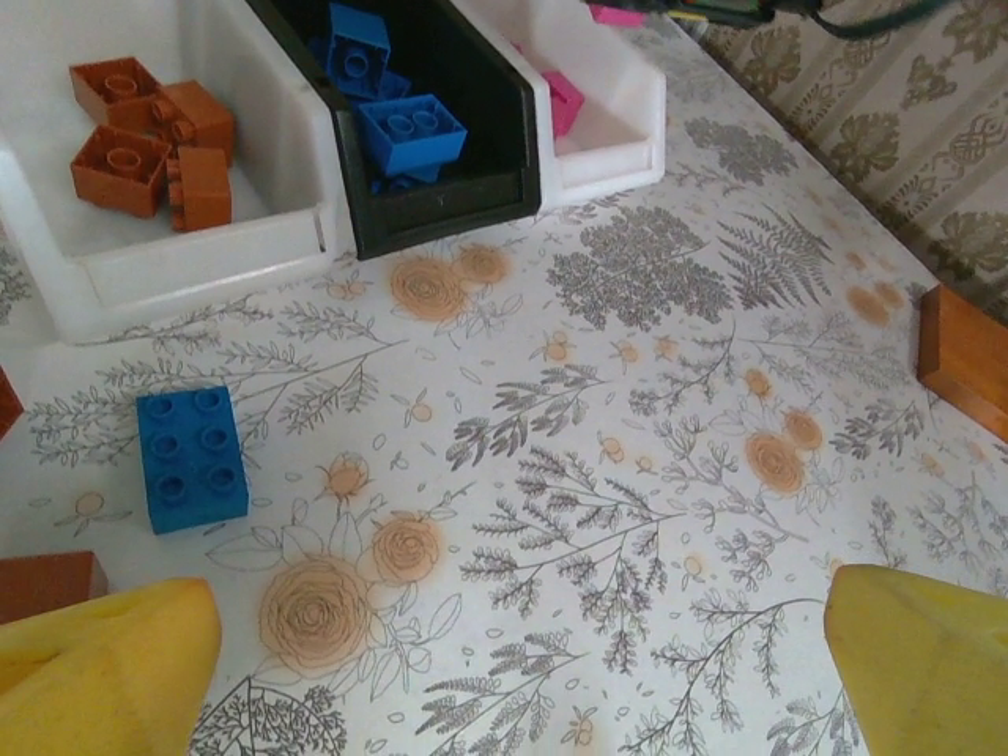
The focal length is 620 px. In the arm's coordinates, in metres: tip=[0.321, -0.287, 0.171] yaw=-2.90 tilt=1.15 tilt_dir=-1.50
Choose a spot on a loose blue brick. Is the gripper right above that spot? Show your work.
Loose blue brick: pixel (189, 457)
Going straight down, the gripper lands at: (360, 740)
Error right in the image ≈ -0.077 m
Error up in the image ≈ 0.082 m
Image right, in the arm's axes = (cos(yaw), sin(yaw)) = (cos(-2.90), sin(-2.90)) = (-0.971, -0.239)
Image up, in the arm's axes = (-sin(yaw), cos(yaw)) = (0.239, -0.971)
Move = error right · image right + error up · image up = -0.077 · (-0.971, -0.239) + 0.082 · (0.239, -0.971) = (0.094, -0.061) m
Target = tip + move = (0.321, -0.287) + (0.094, -0.061) = (0.415, -0.348) m
Length of the move = √(0.094² + (-0.061)²) = 0.112 m
Lined up (within 0.02 m)? 0.112 ≥ 0.02, so no
